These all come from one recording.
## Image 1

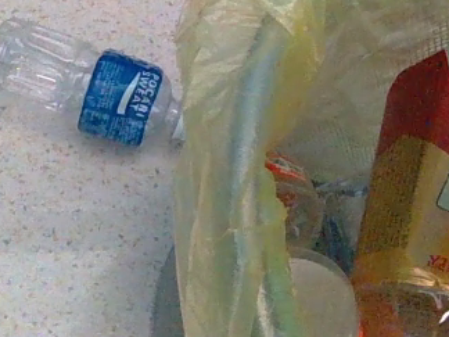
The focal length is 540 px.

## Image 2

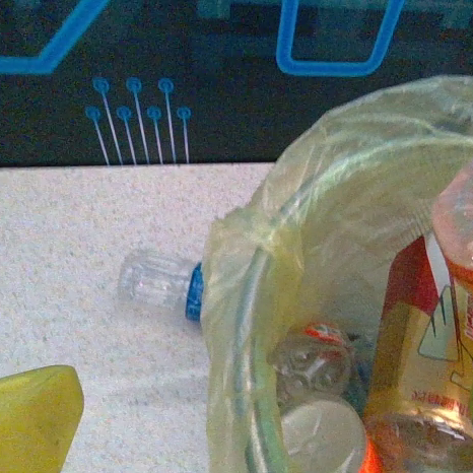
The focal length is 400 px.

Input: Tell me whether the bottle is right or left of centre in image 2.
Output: left
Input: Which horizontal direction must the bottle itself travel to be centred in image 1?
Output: left
